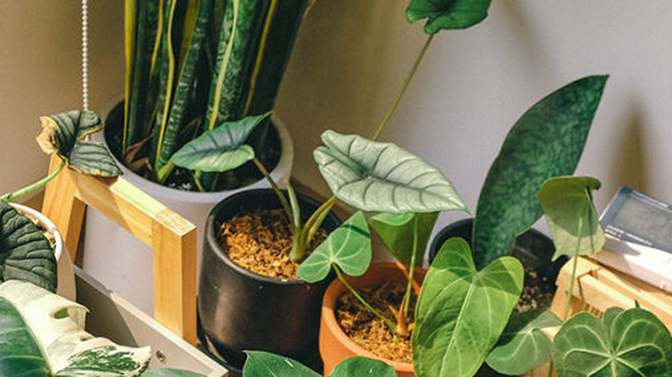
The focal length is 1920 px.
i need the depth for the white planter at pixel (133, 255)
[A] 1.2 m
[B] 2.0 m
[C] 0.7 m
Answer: [B]
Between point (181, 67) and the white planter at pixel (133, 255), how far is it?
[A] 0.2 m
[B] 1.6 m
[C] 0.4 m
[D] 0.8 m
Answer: [A]
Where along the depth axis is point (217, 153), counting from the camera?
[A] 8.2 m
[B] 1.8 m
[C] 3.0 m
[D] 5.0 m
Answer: [B]
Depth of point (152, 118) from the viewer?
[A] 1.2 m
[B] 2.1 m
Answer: [B]
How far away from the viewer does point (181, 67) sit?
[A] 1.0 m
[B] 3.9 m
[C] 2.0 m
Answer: [C]
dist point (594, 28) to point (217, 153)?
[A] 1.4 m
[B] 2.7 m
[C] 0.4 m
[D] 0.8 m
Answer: [C]
